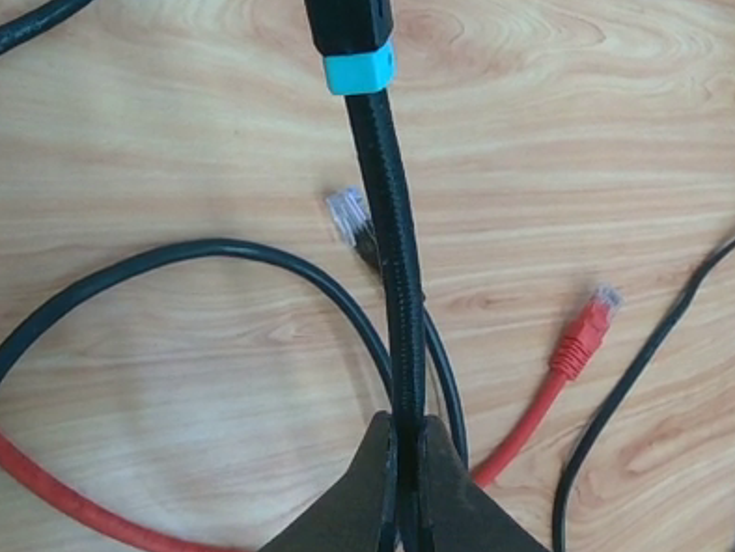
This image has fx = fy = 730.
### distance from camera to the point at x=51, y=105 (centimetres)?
19.9 cm

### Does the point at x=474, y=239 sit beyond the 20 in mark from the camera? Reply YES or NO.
NO

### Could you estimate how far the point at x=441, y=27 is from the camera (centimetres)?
28.0 cm

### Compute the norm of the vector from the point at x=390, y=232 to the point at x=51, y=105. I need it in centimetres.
12.7 cm

